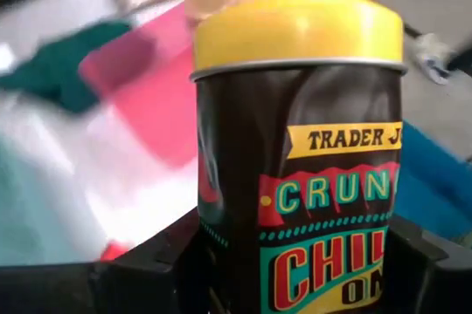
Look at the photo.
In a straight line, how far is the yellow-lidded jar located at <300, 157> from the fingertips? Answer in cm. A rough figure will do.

5

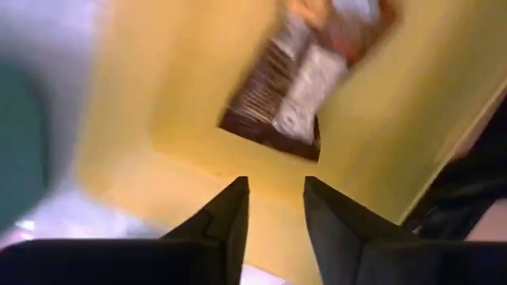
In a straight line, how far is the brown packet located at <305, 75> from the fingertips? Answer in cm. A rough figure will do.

9

